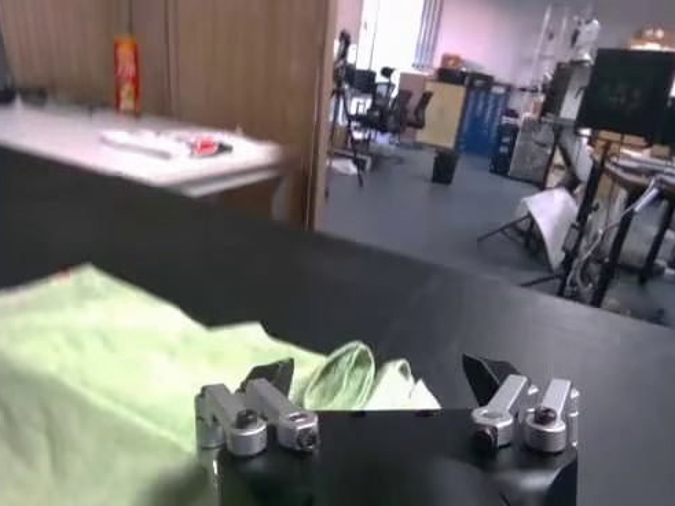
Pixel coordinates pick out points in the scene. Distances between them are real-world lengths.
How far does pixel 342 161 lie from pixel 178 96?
150.48 inches

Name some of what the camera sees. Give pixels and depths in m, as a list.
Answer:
- bunched sleeve (338, 373): 0.281 m

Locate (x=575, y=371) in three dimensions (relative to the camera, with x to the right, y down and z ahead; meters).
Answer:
(0.192, 0.096, 0.353)

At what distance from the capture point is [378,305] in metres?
0.42

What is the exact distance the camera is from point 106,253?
0.45 m

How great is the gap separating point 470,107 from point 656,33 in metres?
2.48

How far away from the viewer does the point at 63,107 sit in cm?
127.5

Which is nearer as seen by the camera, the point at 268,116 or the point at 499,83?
the point at 268,116

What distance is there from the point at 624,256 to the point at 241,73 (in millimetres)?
2986

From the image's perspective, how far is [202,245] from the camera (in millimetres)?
502

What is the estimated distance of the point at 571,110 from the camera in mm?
2576

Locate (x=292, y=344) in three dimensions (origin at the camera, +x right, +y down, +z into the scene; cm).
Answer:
(-3.4, 6.9, 34.5)

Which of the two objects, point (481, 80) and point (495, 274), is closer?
point (495, 274)

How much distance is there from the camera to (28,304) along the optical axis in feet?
1.05

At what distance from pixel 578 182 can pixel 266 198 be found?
304.4 cm

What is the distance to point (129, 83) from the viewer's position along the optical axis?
1337 mm

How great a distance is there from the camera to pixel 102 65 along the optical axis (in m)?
1.62

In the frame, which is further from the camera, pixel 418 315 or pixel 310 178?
pixel 310 178
